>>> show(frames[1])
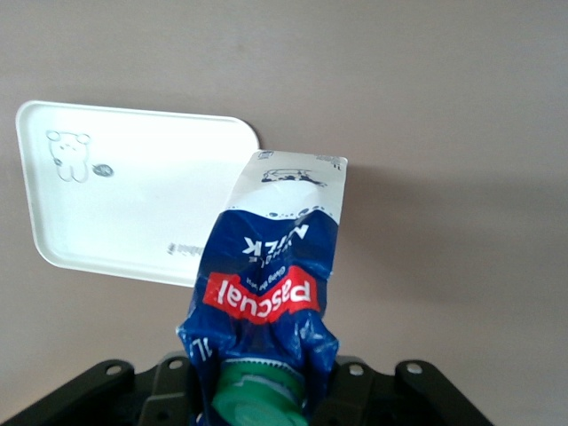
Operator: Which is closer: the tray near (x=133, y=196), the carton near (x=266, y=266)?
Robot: The carton.
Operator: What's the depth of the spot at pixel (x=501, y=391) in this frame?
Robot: About 0.445 metres from the camera.
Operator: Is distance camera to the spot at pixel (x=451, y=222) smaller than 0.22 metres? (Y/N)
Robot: N
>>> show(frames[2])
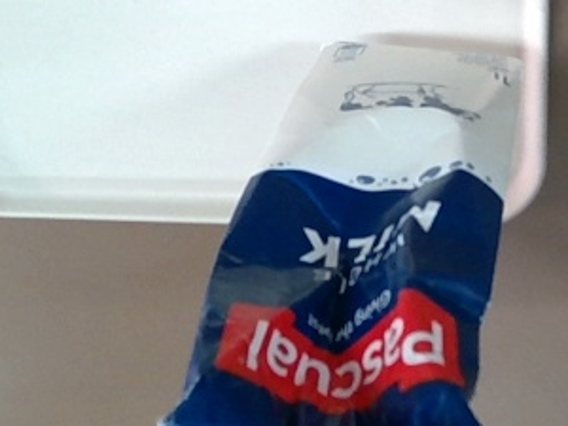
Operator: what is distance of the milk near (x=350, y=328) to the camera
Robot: 0.133 metres or so.
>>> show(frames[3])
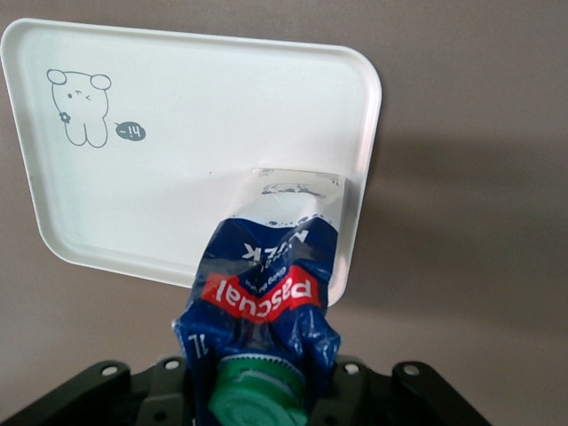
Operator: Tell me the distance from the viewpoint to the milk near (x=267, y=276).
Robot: 0.133 metres or so.
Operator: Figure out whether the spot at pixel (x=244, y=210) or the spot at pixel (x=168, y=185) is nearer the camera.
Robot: The closer one is the spot at pixel (x=244, y=210).
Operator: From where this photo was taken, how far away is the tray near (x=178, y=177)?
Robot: Around 0.303 metres.
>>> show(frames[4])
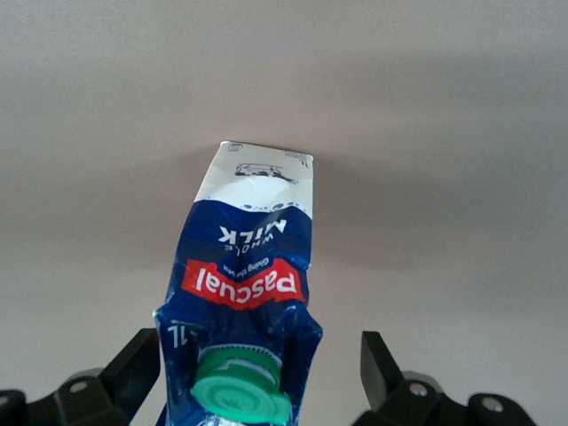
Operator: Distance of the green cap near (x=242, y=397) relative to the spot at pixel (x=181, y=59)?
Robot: It's about 0.224 metres.
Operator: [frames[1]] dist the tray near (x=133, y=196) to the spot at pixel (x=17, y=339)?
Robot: I get 0.341 metres.
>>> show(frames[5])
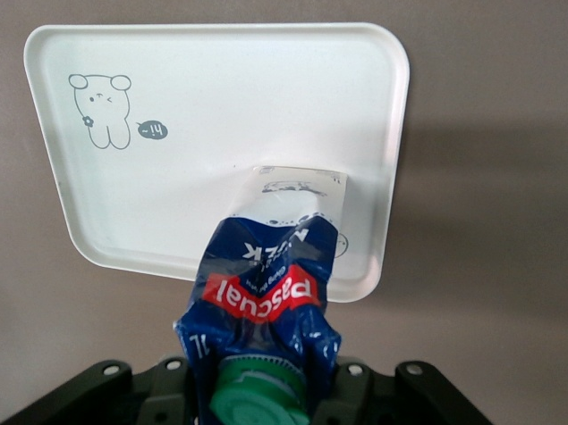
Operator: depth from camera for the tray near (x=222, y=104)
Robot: That's 0.275 metres.
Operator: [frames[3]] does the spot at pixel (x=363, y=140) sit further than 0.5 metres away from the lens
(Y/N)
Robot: N
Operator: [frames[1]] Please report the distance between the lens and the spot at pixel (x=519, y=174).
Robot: 0.367 metres from the camera.
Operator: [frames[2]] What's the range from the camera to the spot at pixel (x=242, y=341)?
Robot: Somewhere near 0.130 metres.
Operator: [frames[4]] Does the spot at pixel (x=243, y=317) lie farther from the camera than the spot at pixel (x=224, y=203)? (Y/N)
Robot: N
